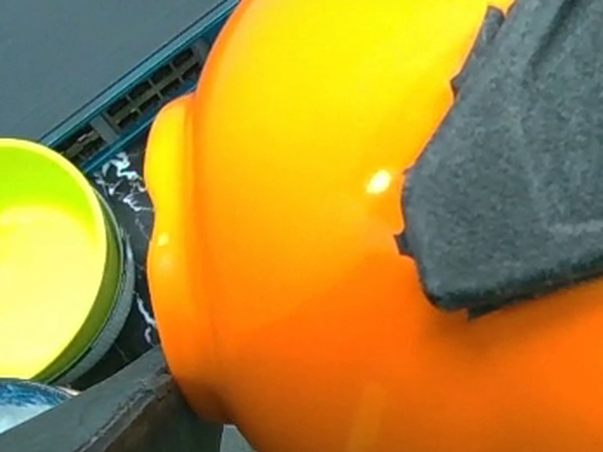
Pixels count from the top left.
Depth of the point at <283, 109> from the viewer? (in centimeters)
8.8 cm.
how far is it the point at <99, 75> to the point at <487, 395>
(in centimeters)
34.7 cm.
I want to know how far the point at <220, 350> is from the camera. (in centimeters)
9.5 cm.
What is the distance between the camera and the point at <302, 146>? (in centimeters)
8.6 cm.
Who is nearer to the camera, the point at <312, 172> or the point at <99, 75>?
The point at <312, 172>.
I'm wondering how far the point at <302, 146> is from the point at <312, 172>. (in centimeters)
0.3 cm.
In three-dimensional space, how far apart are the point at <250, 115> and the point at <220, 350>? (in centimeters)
2.9 cm.
